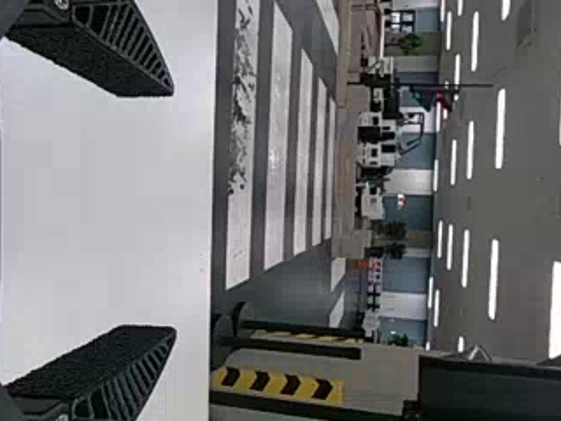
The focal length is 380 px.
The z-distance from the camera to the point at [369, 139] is 905 centimetres.
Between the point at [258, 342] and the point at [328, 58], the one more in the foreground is the point at [258, 342].
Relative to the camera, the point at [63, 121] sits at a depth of 36 centimetres.
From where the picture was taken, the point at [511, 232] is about 500 centimetres away.
